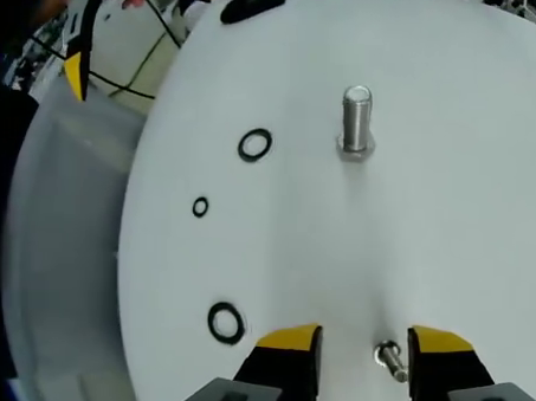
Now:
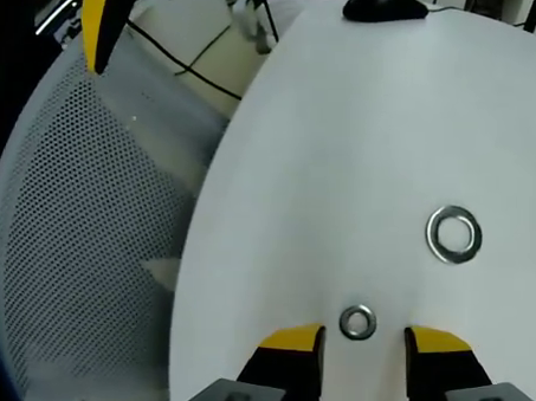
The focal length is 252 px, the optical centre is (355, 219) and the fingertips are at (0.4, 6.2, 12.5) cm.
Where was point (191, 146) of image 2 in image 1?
[129, 147]
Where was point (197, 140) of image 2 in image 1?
[131, 146]
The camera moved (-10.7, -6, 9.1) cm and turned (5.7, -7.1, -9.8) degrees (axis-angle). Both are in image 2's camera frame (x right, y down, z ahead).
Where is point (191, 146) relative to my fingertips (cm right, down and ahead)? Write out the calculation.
Same point in image 1: (129, 147)
Lens distortion: too large to triangulate
Depth by eye ≈ 16.0 cm
Right of the camera ≈ -12.8 cm
Down from the camera ≈ -5.7 cm
From the fingertips = (right, down, depth) − fingertips = (-12.8, -5.7, 16.0) − (0.4, 6.2, 12.5) = (-13.2, -11.9, 3.5) cm
If I closed now, would that point be between the fingertips? no
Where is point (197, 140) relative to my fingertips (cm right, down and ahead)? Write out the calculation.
Same point in image 1: (131, 146)
Lens distortion: too large to triangulate
Depth by eye ≈ 16.5 cm
Right of the camera ≈ -12.6 cm
Down from the camera ≈ -6.3 cm
From the fingertips = (right, down, depth) − fingertips = (-12.6, -6.3, 16.5) − (0.4, 6.2, 12.5) = (-13.0, -12.5, 4.0) cm
If I closed now, would that point be between the fingertips? no
